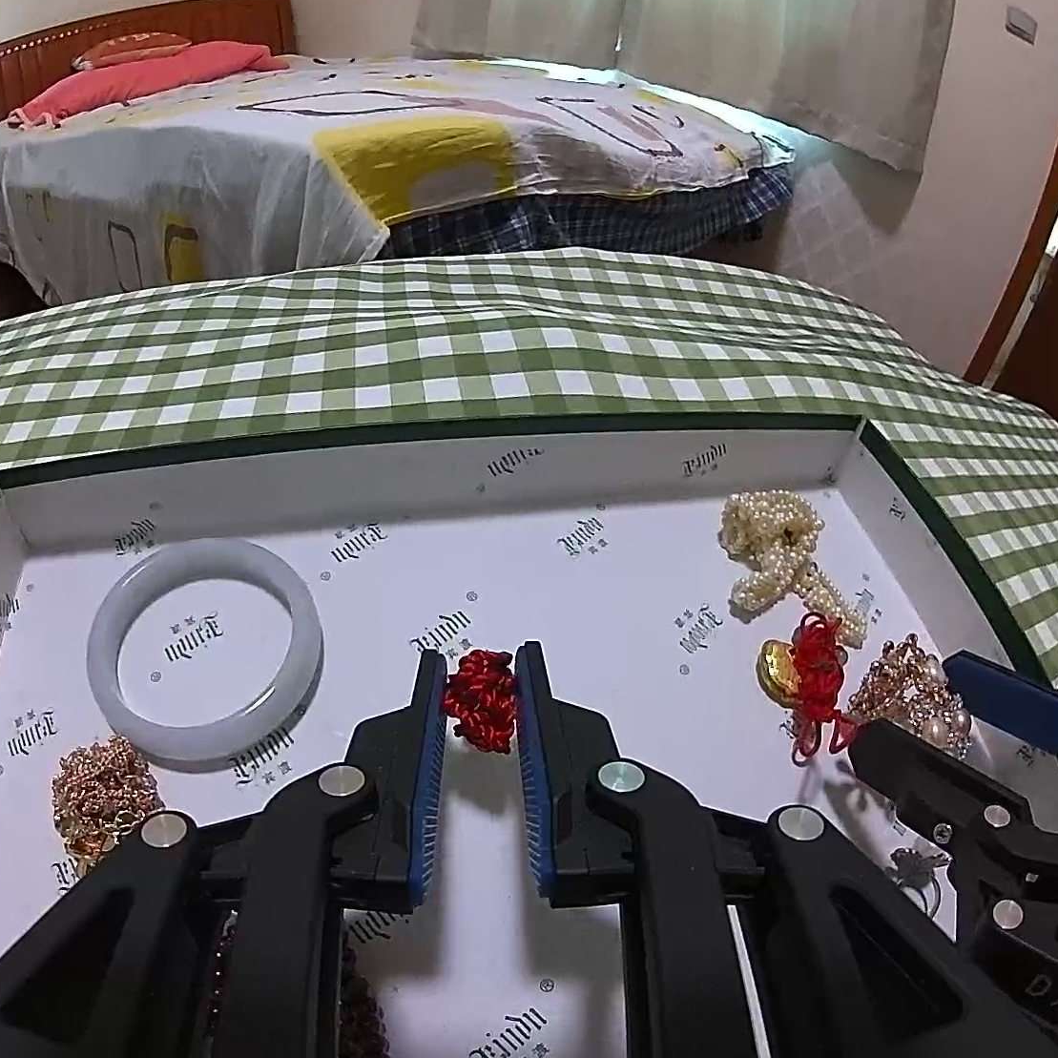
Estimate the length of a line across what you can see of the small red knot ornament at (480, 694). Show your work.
True size: about 2.2 cm
Opposite edges: (477, 749), (483, 649)
Apparent size = sqrt((483 - 477)^2 + (749 - 649)^2) = 100 px
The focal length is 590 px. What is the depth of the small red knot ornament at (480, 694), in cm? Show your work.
Distance = focal length * true size / apparent size = 590 * 2.2 / 100 = 13.0 cm
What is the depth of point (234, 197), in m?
0.42
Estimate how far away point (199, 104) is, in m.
0.61
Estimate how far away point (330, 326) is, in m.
0.28
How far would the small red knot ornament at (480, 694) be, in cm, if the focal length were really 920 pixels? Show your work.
Distance = focal length * true size / apparent size = 920 * 2.2 / 100 = 20.2 cm
